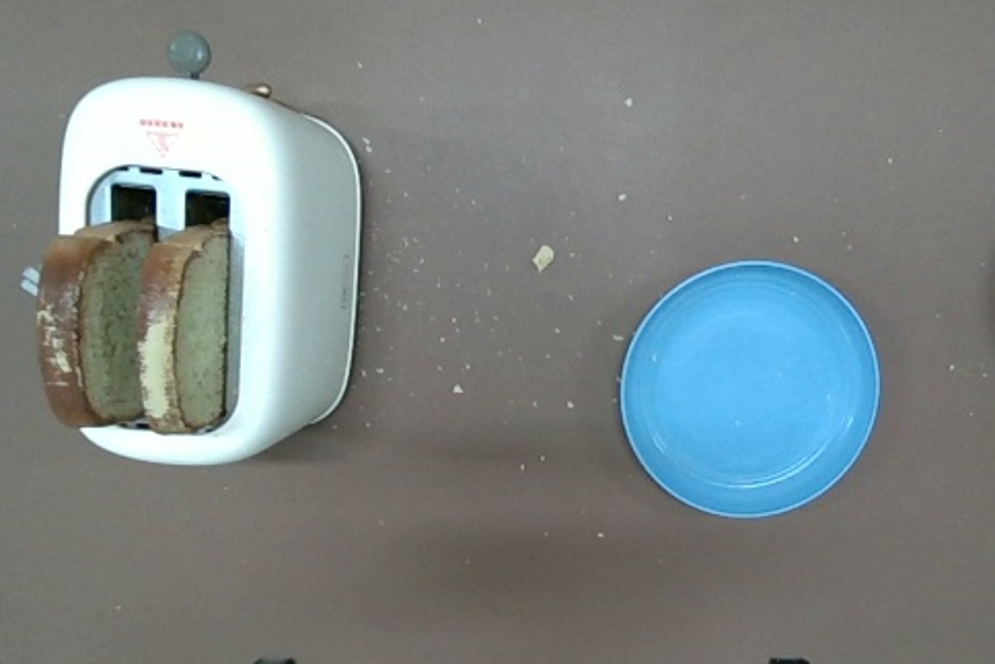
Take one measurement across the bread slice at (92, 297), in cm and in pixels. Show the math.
Real span ≈ 10.3 cm
Edges: (84, 427), (98, 224)
Span in the image = √((98 − 84)² + (427 − 224)²) = 203 px
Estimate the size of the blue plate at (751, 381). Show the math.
Real span ≈ 19.8 cm
Edges: (621, 389), (878, 389)
Span in the image = 878 − 621 = 257 px
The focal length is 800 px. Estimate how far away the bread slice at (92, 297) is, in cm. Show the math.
Depth = focal length × real span ÷ span in the image = 800 × 10.3 ÷ 203 = 40.6 cm
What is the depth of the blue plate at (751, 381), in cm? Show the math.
Depth = focal length × real span ÷ span in the image = 800 × 19.8 ÷ 257 = 61.6 cm
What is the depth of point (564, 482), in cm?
63.9
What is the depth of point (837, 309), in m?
0.604
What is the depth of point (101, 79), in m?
0.583
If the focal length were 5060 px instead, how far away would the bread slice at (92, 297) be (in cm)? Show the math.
Depth = focal length × real span ÷ span in the image = 5060 × 10.3 ÷ 203 = 256.7 cm
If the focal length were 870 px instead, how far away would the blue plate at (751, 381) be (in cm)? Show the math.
Depth = focal length × real span ÷ span in the image = 870 × 19.8 ÷ 257 = 67.0 cm
